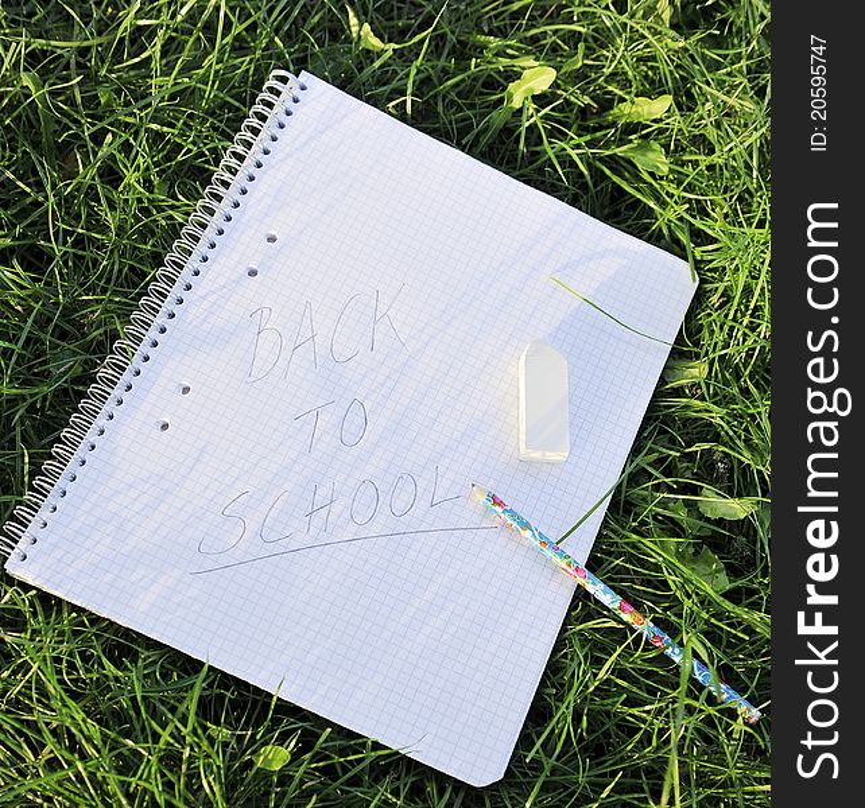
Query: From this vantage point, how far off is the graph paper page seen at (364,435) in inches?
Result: around 28.0in
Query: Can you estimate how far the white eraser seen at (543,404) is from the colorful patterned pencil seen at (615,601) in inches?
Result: around 4.0in
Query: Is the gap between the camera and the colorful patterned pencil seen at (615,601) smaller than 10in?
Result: no
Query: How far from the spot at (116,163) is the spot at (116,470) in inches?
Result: around 6.4in
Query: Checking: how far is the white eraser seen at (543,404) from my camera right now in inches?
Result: around 27.8in
